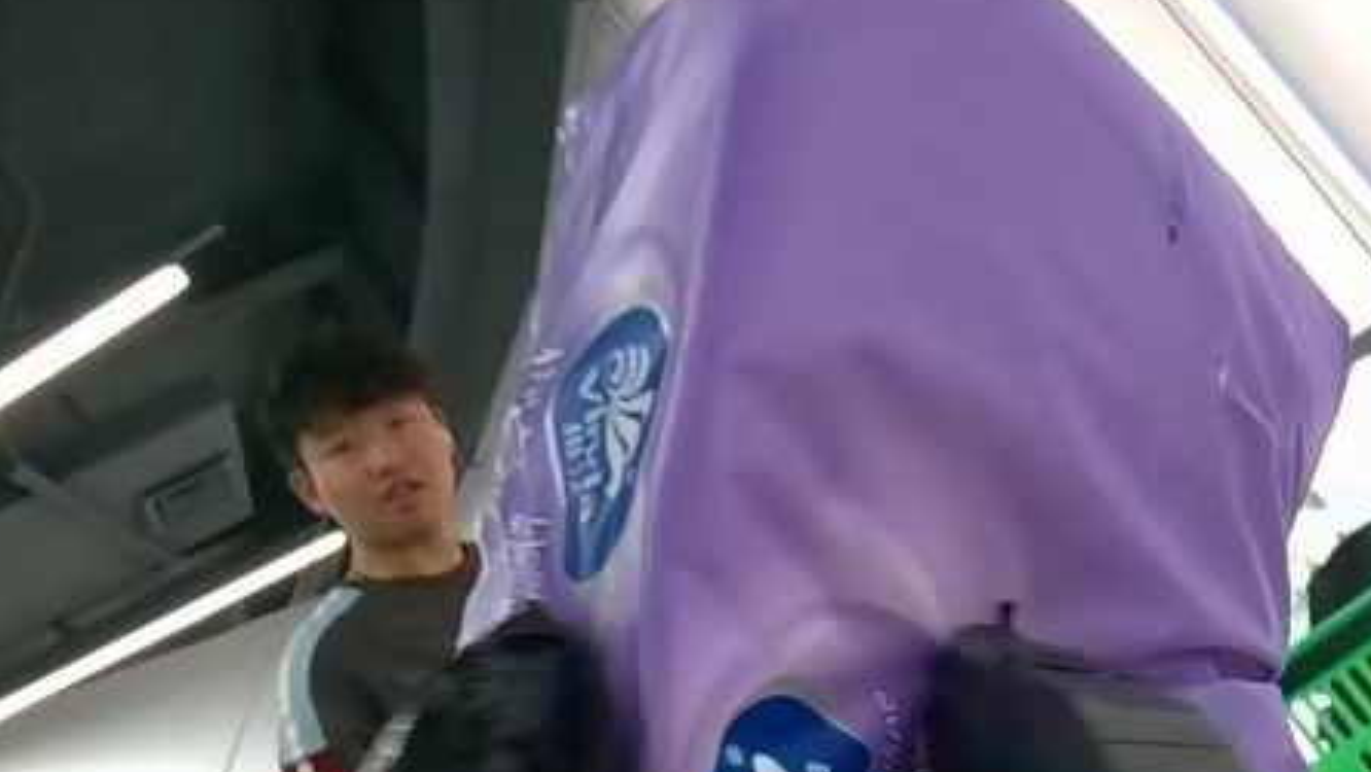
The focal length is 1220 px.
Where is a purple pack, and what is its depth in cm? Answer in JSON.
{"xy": [918, 338], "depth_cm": 10.3}
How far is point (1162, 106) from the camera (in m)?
0.129
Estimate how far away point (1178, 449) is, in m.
0.119
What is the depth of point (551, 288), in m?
0.131
